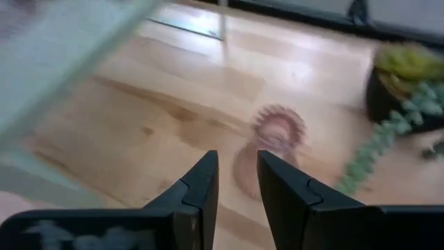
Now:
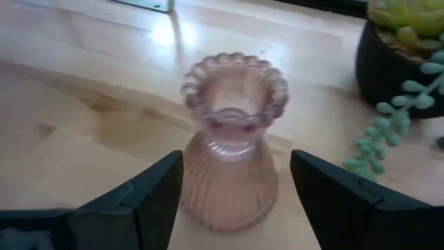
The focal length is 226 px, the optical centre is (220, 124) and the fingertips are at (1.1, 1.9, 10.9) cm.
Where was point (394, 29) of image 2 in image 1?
[389, 72]
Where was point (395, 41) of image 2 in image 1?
[389, 82]
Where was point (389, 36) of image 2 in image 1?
[385, 78]
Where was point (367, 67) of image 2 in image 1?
[370, 97]
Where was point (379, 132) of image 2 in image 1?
[373, 144]
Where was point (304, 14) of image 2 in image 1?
[333, 40]
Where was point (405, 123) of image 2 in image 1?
[390, 140]
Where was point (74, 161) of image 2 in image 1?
[169, 153]
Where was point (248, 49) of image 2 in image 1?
[282, 71]
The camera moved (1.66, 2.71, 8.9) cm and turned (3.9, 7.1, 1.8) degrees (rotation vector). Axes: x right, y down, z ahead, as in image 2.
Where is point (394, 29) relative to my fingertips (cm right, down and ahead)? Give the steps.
Same point in image 1: (389, 72)
Lens distortion: small
Without the rotation = (389, 72) rotated by (-3.9, -7.1, -1.8) degrees = (346, 87)
Shift in y = 87 - 29 = 58 px
Pixels from centre = 87 - 124 = -37 px
Depth = (focal length * move down - pixels from centre * move ahead) / shift = (226 * 2.71 - (-37) * 8.9) / 58 = (612.46 - (-329.3)) / 58 = 941.76 / 58 = 16.2 cm
Right of the camera: about 12.7 cm
Down from the camera: about -6.9 cm
From the fingertips = (right, down, depth) - fingertips = (12.7, -6.9, 16.2) - (1.1, 1.9, 10.9) = (11.6, -8.8, 5.3) cm
If I closed now, would that point be between the fingertips? no
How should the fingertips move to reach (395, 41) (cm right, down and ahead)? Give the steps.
Same point in image 1: (389, 82)
Lens distortion: small
Without the rotation = (389, 82) rotated by (-3.9, -7.1, -1.8) degrees = (346, 96)
Shift in y = 96 - 41 = 55 px
Pixels from centre = 96 - 124 = -28 px
Depth = (focal length * move down - pixels from centre * move ahead) / shift = (226 * 2.71 - (-28) * 8.9) / 55 = (612.46 - (-249.2)) / 55 = 861.66 / 55 = 15.7 cm
Right of the camera: about 12.4 cm
Down from the camera: about -5.8 cm
From the fingertips = (right, down, depth) - fingertips = (12.4, -5.8, 15.7) - (1.1, 1.9, 10.9) = (11.3, -7.7, 4.8) cm
If I closed now, would that point be between the fingertips? no
